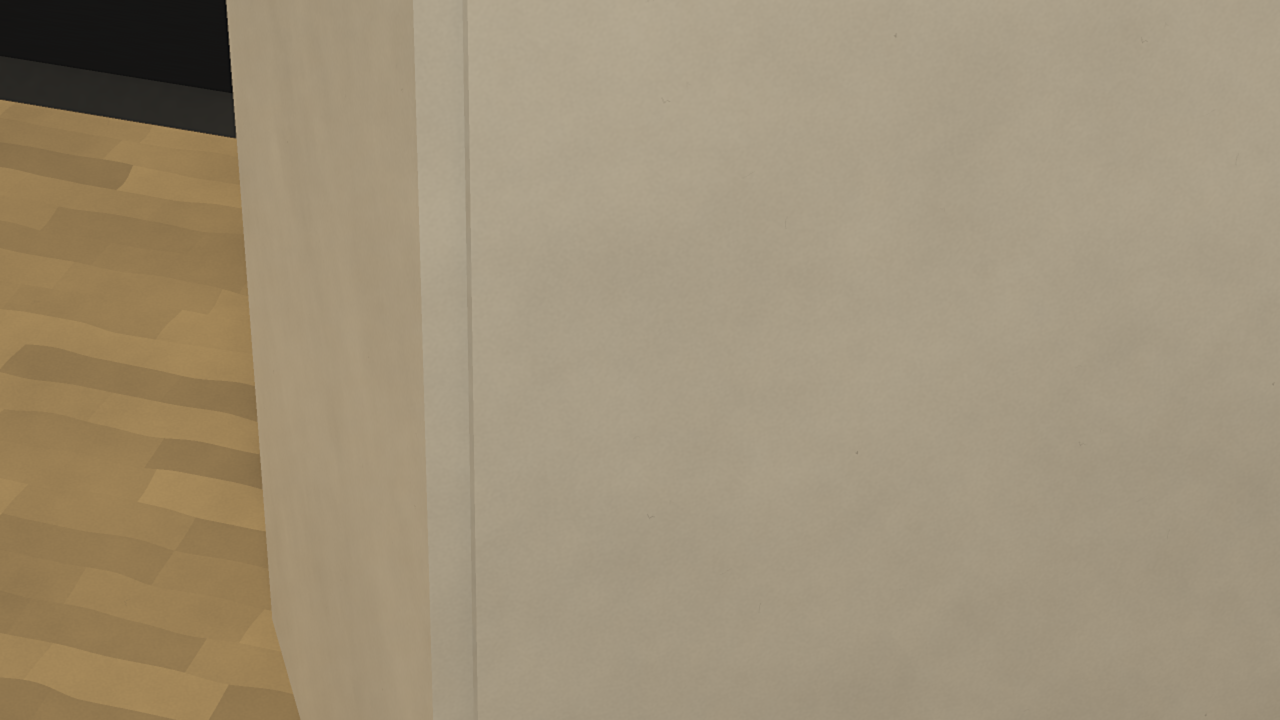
How far is it from the surface at (478, 42) over to the surface at (386, 107), in centimetres? Answer: 3.9 cm.
which of the surface at (386, 107) and the surface at (269, 307) does the camera see from farther away Answer: The surface at (269, 307).
What's the z-distance of the surface at (478, 42) from the camera, in centimetres? Answer: 40.9 cm.
